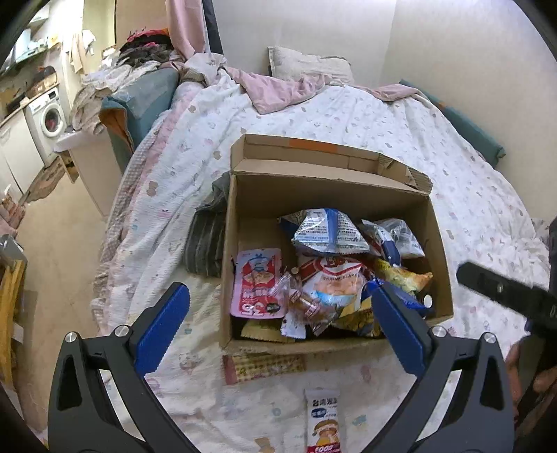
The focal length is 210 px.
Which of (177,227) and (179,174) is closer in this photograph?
(177,227)

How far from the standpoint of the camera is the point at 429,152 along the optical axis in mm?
628

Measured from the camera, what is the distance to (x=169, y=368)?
19.3 cm

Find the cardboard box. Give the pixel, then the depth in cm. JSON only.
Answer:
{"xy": [244, 216], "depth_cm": 31.5}

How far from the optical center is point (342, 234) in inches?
9.76

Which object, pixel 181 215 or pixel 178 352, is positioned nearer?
pixel 178 352

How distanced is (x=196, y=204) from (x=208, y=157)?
13.2 cm

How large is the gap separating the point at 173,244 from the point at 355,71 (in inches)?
70.61

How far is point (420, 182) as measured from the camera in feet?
0.965

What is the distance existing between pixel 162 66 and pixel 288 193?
2.444ft

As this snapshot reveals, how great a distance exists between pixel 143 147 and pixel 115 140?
0.080 meters

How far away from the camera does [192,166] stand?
40.2cm

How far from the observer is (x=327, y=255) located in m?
0.260

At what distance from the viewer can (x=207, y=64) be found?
23.98 inches

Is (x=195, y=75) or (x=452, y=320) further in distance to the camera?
(x=195, y=75)

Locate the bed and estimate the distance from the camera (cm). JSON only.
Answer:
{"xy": [453, 157], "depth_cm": 66.4}

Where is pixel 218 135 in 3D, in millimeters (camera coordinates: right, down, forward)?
(-151, -216, 476)

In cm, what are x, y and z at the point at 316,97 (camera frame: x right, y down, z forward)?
(14.8, -51.7, 76.3)

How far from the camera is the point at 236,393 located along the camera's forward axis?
0.188 m
